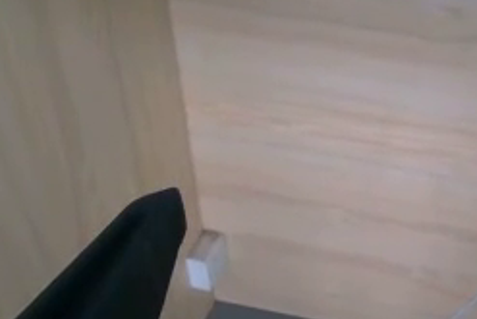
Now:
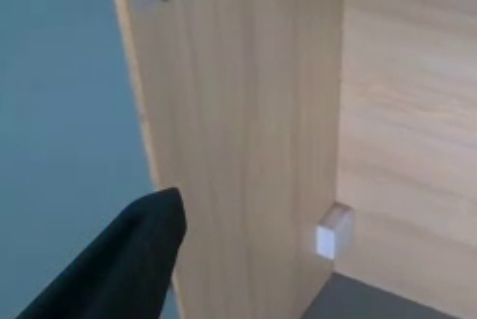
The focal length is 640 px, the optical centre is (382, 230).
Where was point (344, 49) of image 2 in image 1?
[181, 69]
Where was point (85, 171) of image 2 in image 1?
out of view
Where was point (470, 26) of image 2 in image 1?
[310, 32]
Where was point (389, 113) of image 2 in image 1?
[241, 131]
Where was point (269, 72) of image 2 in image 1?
[90, 109]
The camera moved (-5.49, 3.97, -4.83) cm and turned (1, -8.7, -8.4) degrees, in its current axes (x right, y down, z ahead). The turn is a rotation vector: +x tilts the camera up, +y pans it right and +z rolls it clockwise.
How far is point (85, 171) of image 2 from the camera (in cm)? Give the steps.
In image 1: out of view, so can't triangulate
Depth ≈ 166.7 cm
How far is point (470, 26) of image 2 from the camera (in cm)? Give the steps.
In image 1: (310, 32)
Lens distortion: small
Corrected for the turn = (310, 32) rotated by (-1, 8.7, 8.4) degrees = (436, 43)
Disparity in x = 436 − 470 = -34 px
Pixels from centre = 436 − 382 = 54 px
Depth = (focal length × move right − pixels from centre × move ahead) / disparity = (640 × (-5.49) − 54 × (-4.83)) / (-34) = (-3513.6 − (-260.82)) / (-34) = -3252.78 / (-34) = 95.7 cm
